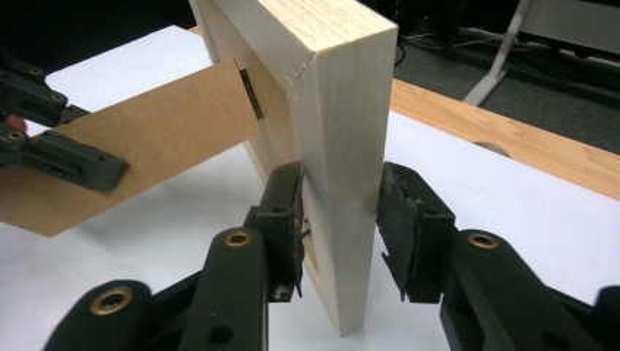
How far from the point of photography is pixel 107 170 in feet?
0.566

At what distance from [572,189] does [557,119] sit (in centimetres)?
136.8

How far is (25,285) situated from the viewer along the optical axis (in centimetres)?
23.9

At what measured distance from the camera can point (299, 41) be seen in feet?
0.216

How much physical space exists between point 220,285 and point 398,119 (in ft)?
1.128

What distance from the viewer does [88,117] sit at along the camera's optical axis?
173 millimetres

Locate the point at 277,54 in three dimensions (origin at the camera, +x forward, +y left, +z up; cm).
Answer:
(8.4, 0.9, 3.2)

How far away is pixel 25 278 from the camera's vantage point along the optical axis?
243mm

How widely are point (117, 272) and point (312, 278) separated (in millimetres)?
151

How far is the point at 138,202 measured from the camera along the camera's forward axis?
0.292 metres

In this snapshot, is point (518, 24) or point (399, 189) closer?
point (399, 189)

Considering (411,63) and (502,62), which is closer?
(502,62)

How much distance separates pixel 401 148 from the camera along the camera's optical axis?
0.332m

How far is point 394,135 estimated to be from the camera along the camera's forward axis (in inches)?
13.66

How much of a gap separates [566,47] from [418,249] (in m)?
2.111

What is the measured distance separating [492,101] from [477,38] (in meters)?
0.592

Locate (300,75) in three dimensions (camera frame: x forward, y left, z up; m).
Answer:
(0.073, 0.002, 0.023)

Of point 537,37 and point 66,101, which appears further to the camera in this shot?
point 537,37

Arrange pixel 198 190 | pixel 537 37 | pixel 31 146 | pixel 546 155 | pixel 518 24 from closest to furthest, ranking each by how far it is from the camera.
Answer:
pixel 31 146 < pixel 198 190 < pixel 546 155 < pixel 518 24 < pixel 537 37

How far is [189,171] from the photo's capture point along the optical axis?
0.317 m

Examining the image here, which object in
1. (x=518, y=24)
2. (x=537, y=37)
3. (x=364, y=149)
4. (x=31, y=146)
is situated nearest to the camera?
(x=364, y=149)

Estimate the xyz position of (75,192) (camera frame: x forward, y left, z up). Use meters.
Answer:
(0.191, 0.142, -0.010)

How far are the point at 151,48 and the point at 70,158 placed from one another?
16.06 inches
